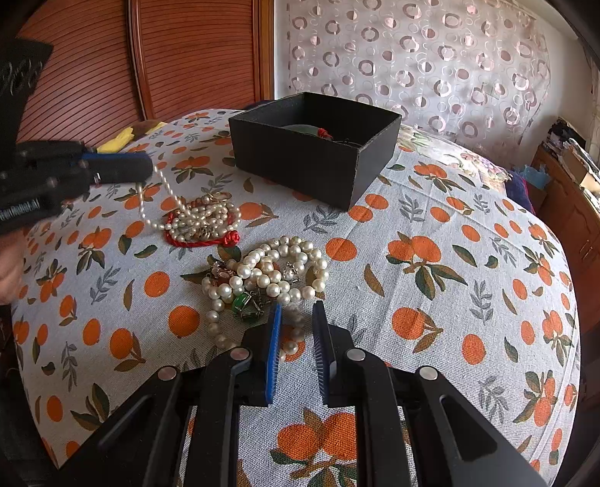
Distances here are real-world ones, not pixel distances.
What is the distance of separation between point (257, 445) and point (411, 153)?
0.324 meters

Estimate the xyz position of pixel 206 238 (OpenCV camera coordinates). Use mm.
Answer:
(-67, -4, 161)

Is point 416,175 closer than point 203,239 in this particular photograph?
No

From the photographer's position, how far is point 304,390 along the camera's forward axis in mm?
100

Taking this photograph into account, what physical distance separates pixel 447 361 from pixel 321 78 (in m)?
2.274

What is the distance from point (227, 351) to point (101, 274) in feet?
0.494

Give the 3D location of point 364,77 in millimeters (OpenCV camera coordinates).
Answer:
(540, -1405, 1576)

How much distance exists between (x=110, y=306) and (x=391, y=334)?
18.6 cm

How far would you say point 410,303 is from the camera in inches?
5.19

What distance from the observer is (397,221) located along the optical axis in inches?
7.10

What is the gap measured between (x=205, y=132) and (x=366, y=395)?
37.0 cm

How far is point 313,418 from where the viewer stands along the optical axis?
90mm

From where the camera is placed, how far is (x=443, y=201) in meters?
0.202

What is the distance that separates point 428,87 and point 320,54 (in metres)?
0.958

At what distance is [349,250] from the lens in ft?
0.523

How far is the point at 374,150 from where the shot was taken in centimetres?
17.0

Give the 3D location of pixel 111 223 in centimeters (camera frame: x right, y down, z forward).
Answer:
(-18.6, -2.1, 17.8)

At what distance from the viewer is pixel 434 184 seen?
0.222 m

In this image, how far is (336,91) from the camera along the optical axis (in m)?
1.785

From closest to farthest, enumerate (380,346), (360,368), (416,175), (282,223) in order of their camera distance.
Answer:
1. (360,368)
2. (380,346)
3. (282,223)
4. (416,175)

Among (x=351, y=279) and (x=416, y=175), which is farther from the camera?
(x=416, y=175)

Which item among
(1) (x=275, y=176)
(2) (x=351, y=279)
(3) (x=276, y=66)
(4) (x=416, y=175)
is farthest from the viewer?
(3) (x=276, y=66)

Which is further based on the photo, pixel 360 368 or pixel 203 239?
pixel 203 239
